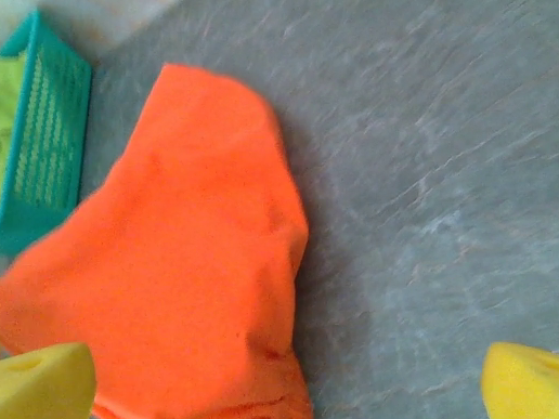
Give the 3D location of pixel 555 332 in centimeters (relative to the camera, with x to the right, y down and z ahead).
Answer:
(14.2, 6.4, 21.4)

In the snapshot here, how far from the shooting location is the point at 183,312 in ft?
0.882

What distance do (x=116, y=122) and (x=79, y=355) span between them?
0.555 meters

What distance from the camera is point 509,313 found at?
0.230 m

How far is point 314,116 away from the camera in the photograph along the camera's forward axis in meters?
0.356

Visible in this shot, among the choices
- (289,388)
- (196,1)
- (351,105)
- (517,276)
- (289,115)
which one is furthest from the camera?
(196,1)

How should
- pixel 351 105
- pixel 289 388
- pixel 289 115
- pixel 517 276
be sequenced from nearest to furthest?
pixel 517 276 → pixel 289 388 → pixel 351 105 → pixel 289 115

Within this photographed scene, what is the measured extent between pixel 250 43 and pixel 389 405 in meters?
0.354

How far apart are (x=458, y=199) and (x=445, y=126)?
0.171 feet

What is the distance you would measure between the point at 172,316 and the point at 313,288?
105 mm

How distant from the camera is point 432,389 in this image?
0.809 ft

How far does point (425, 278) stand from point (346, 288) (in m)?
0.058

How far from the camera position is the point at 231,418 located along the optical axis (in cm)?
24.2

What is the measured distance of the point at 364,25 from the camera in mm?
343

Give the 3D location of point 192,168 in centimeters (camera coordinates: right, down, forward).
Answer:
(-6.9, -3.3, 33.6)

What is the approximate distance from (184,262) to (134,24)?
1.676 ft

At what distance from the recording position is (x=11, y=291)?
293 mm

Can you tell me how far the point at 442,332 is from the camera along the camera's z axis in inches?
9.85

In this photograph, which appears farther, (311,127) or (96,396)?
(311,127)

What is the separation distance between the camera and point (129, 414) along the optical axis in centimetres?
23.4

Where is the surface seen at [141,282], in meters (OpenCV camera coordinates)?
(-0.093, 0.049, 0.287)

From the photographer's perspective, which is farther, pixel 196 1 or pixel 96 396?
pixel 196 1

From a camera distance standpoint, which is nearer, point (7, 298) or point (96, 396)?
point (96, 396)
